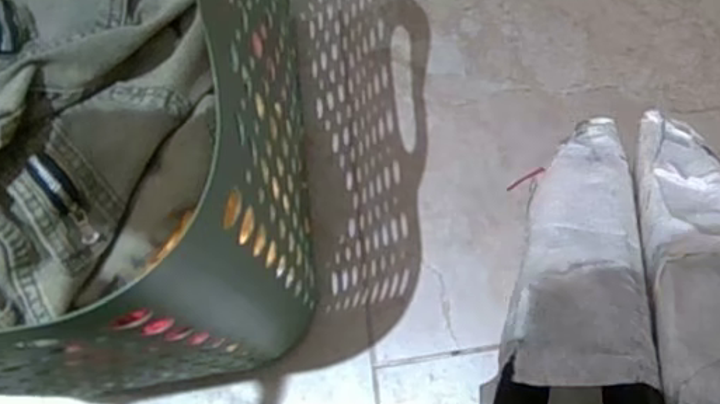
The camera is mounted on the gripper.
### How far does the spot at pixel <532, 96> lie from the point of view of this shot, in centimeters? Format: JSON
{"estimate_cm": 71.1}

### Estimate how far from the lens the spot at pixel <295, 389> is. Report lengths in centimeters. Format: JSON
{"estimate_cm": 66.9}

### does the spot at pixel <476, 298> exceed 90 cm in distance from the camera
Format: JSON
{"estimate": false}

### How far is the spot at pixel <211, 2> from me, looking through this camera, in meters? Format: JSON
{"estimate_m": 0.437}

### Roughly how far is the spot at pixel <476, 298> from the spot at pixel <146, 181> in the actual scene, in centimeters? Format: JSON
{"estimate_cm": 23.9}

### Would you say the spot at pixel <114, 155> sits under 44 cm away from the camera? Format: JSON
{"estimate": false}

